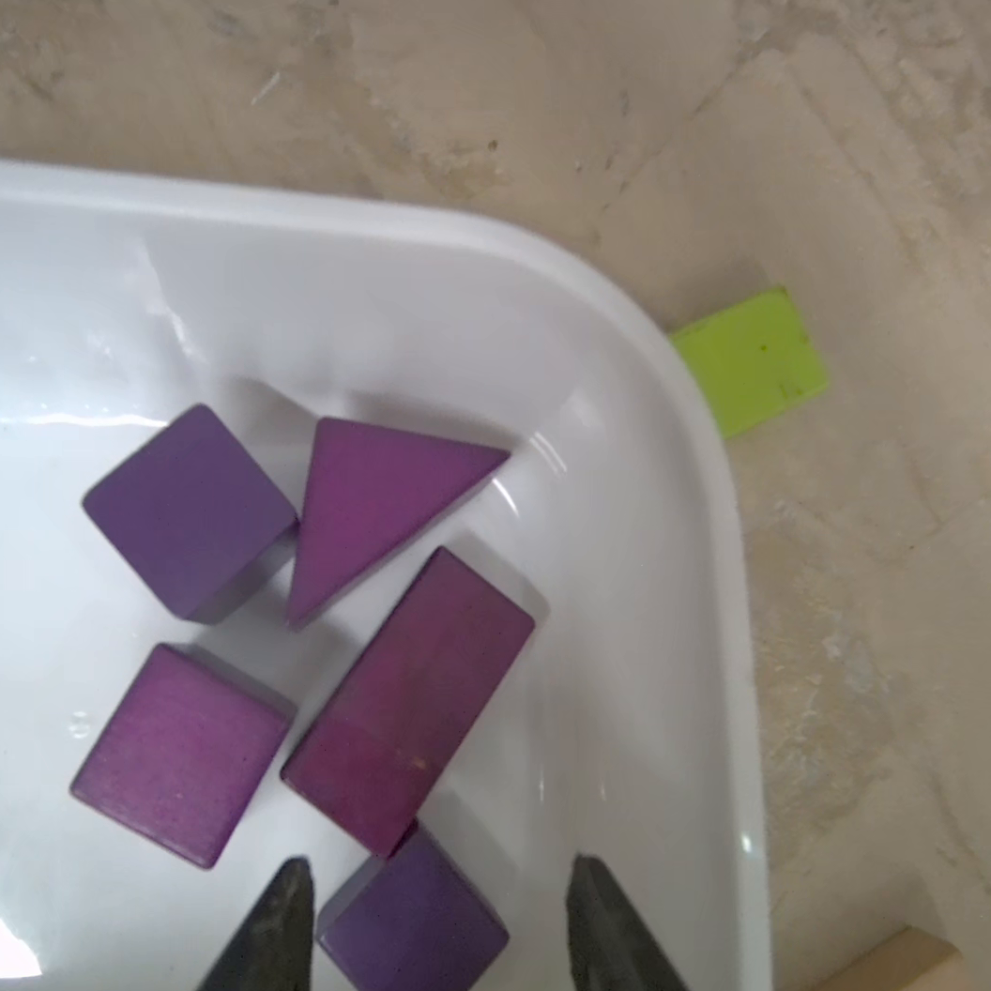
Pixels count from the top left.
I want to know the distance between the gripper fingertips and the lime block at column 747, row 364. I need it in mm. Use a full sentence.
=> The straight-line distance between the gripper tips and the lime block at column 747, row 364 is 146 mm.
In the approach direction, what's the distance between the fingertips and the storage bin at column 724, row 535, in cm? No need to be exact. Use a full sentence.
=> In the gripper's forward direction, the gap from the tips to the storage bin at column 724, row 535 measures 3 cm.
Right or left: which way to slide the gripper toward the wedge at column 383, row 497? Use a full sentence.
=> With the gripper as reference, the wedge at column 383, row 497 sits to the left.
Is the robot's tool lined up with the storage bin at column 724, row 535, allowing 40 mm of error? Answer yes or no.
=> No.
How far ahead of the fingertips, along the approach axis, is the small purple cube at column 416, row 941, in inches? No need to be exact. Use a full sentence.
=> The along-axis distance from the fingertips to the small purple cube at column 416, row 941 works out to 1 in.
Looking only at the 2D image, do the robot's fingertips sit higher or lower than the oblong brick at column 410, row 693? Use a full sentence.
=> In the 2D image, the robot's fingertips appear lower than the oblong brick at column 410, row 693.
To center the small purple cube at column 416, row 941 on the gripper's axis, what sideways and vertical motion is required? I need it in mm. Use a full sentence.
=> The in-plane displacement from the gripper axis to the small purple cube at column 416, row 941 amounts to 7 mm left and 41 mm down.
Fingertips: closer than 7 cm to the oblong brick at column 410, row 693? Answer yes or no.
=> Yes.
